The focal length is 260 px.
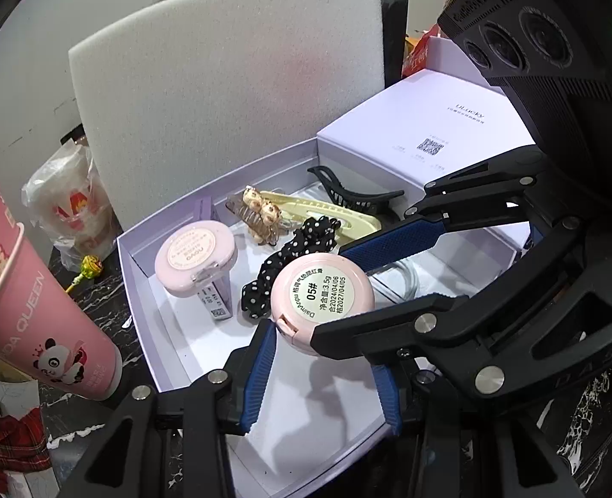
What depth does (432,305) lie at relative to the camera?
70 millimetres

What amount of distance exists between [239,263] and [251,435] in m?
0.137

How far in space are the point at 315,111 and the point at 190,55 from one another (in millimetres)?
145

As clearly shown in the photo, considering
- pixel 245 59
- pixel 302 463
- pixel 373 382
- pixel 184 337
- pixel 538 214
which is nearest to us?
pixel 538 214

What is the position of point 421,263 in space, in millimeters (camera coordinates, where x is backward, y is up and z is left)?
(-203, -12, -95)

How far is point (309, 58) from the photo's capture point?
0.218 m

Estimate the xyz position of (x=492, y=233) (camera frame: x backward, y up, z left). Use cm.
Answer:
(-15.0, 1.2, -13.0)

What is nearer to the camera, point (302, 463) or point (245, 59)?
point (302, 463)

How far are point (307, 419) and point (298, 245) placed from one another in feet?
0.394

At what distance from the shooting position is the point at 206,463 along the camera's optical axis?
0.041 metres

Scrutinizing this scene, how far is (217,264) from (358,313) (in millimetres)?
81

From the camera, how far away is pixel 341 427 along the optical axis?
12.7 cm

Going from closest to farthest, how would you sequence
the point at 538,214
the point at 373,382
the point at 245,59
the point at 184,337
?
the point at 538,214 < the point at 373,382 < the point at 184,337 < the point at 245,59

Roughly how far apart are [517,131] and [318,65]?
21.8 centimetres

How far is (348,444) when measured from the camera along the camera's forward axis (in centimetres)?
11.7

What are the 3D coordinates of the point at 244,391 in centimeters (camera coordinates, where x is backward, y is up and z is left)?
(-7.1, -4.3, 2.0)

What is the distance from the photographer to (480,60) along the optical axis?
0.238 feet

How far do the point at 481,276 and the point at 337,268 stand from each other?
133 mm

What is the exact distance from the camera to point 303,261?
4.94 inches

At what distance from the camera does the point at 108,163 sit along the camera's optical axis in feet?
0.637

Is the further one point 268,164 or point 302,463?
point 268,164

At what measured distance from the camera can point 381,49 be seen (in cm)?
24.1

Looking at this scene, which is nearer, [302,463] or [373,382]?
[302,463]
